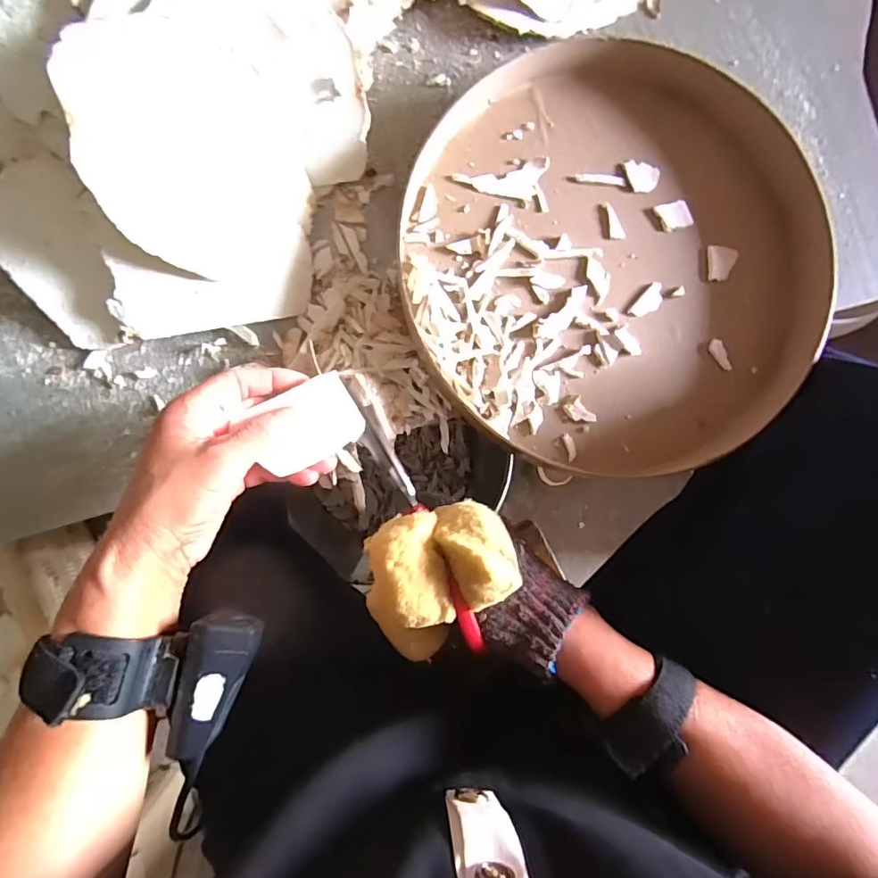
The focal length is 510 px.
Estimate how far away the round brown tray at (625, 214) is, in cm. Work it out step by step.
Edges: (398, 255), (834, 255)
Physical span: about 31.5 cm
Span in the image = 834 - 398 = 436 px
Distance = focal length * physical span / span in the image = 510 * 31.5 / 436 = 36.8 cm
